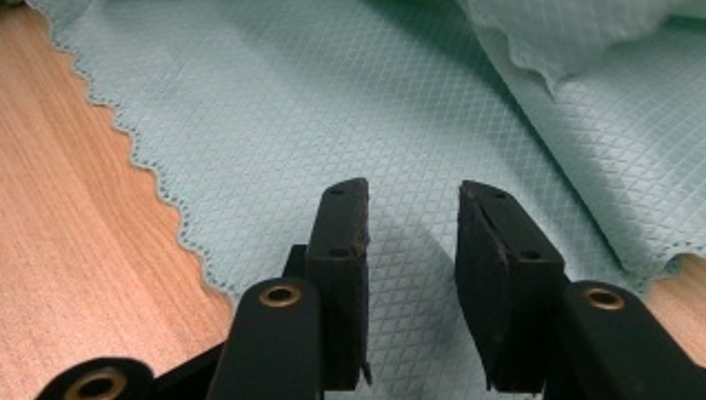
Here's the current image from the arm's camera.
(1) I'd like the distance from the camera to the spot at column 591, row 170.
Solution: 10.6cm
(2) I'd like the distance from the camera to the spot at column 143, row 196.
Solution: 12.3cm
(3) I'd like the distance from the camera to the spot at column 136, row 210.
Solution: 12.1cm
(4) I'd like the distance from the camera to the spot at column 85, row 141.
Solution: 13.2cm
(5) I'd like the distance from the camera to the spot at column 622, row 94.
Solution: 12.0cm
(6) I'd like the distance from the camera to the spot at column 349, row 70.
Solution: 14.3cm
